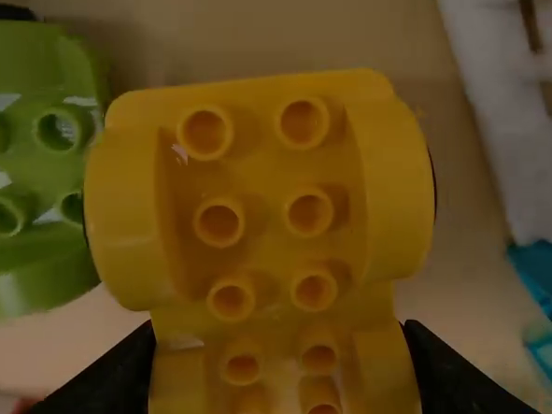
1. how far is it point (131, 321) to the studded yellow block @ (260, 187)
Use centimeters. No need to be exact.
8 cm
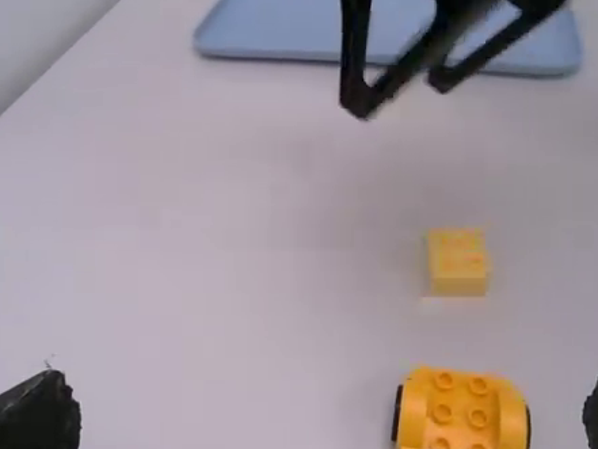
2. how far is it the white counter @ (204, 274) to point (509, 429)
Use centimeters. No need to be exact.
20 cm
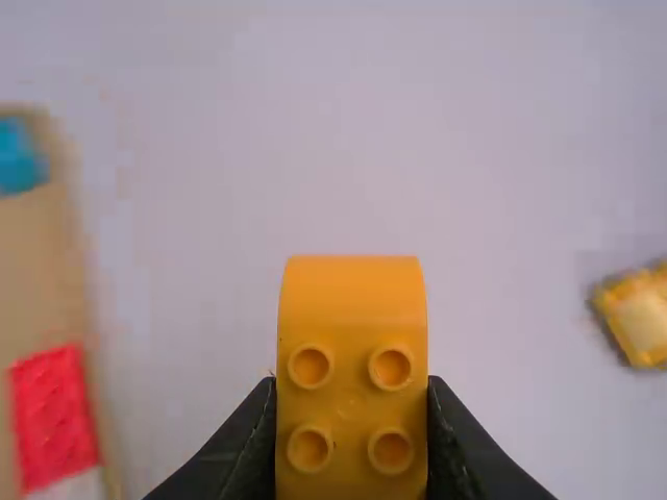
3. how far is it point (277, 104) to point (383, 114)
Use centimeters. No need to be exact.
8 cm
